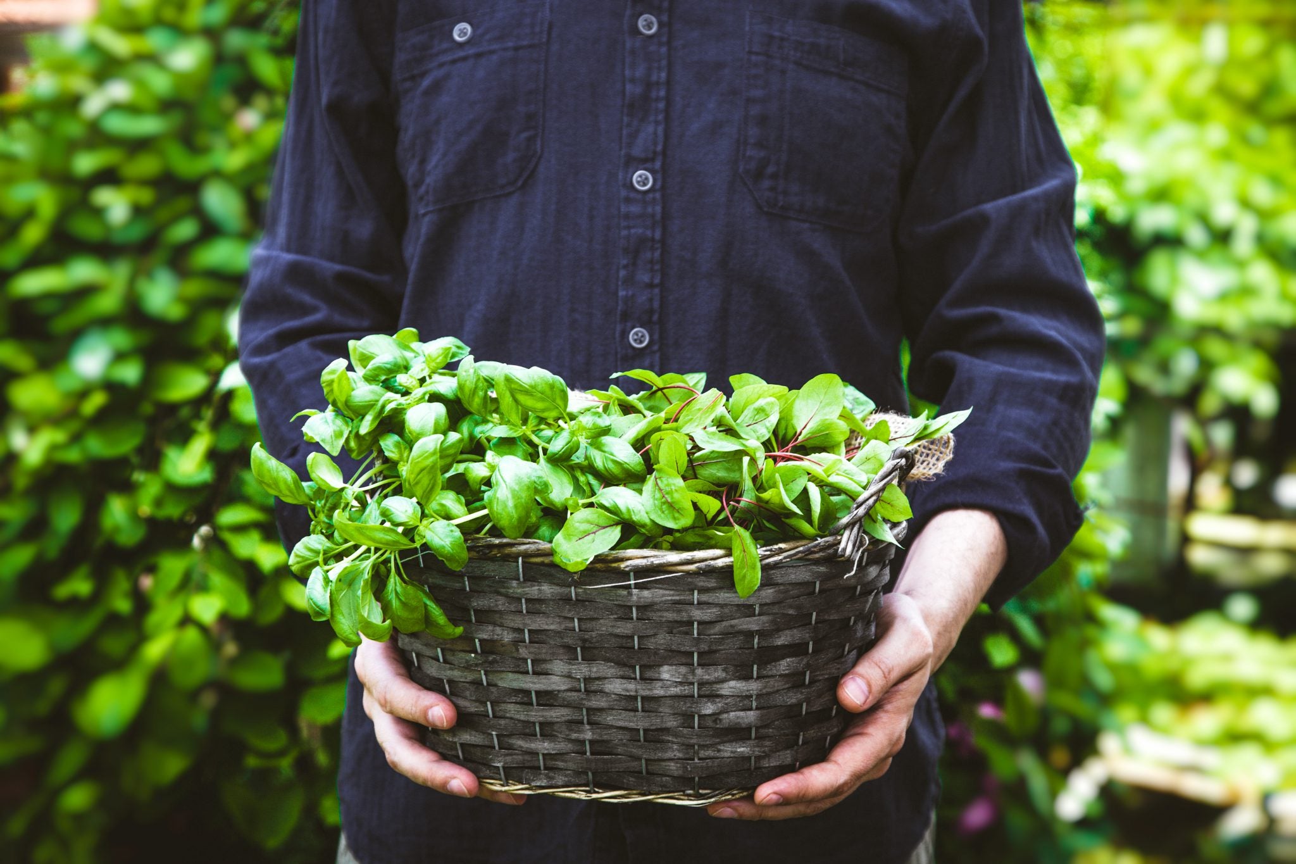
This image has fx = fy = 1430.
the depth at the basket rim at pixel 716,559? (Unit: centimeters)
It's 78.1cm away.
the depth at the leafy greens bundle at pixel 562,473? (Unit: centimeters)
It's 80.9cm away.
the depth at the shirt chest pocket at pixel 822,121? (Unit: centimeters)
It's 106.7cm away.
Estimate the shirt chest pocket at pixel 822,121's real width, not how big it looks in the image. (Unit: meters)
I'd estimate 0.125m.
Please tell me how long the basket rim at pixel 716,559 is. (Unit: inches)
It comes to about 10.8in.
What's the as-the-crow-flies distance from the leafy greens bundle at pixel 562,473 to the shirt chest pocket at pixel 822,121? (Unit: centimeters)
Around 40.5cm, point to point.
